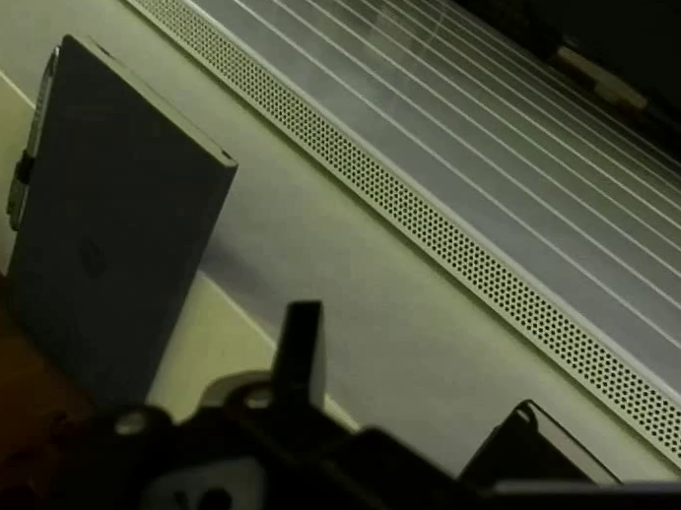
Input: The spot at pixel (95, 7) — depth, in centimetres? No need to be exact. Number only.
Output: 66
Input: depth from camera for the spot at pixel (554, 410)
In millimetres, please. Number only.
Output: 471
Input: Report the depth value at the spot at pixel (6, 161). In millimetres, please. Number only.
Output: 520
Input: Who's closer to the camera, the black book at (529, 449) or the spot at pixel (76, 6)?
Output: black book at (529, 449)
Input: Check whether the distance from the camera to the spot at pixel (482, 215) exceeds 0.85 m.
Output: no
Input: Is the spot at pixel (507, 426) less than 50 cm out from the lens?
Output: yes
